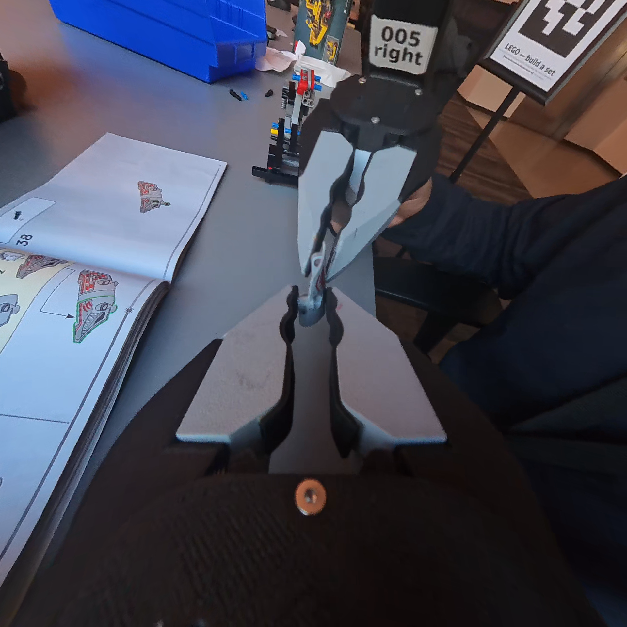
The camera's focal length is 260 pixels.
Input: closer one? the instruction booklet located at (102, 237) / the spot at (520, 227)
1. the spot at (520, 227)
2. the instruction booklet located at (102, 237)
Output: 2. the instruction booklet located at (102, 237)
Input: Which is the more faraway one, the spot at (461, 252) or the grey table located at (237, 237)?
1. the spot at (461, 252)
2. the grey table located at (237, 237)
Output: 1. the spot at (461, 252)
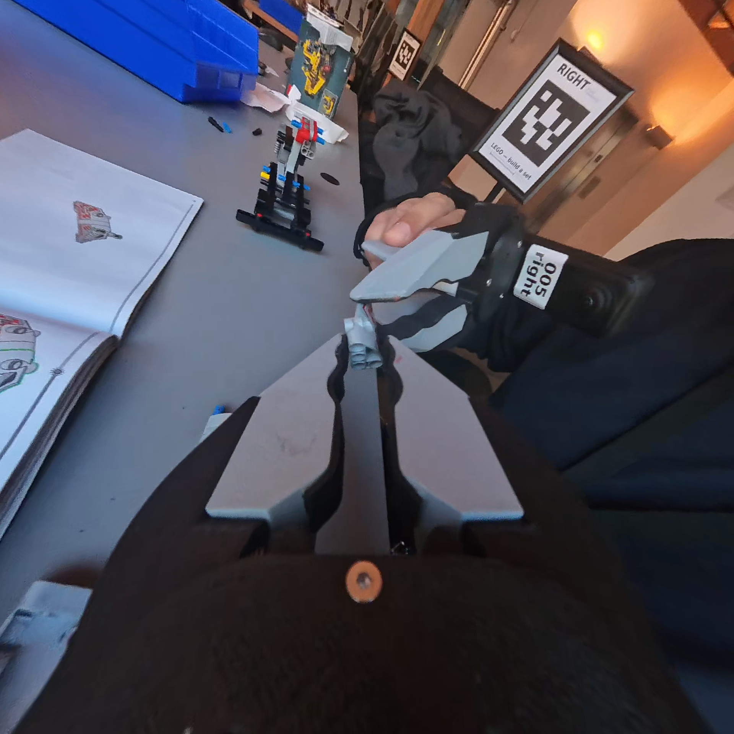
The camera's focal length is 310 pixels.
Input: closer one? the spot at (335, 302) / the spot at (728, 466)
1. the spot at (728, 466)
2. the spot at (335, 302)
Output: 1. the spot at (728, 466)
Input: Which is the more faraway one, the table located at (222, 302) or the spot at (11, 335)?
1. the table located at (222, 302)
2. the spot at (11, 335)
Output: 1. the table located at (222, 302)
